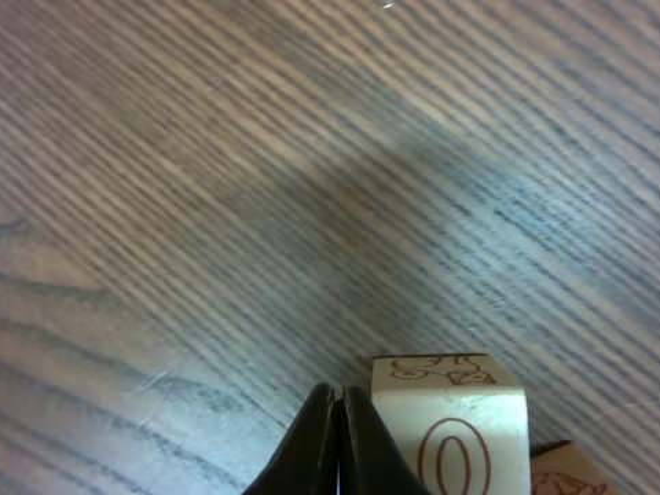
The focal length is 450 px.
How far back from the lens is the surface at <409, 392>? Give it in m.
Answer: I'd say 0.093 meters.
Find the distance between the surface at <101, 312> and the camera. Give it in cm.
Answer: About 12.7 centimeters.
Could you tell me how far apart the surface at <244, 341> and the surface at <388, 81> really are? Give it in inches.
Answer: It's about 3.1 inches.
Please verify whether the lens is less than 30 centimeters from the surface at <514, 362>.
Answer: Yes
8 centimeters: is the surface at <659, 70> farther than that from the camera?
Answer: Yes
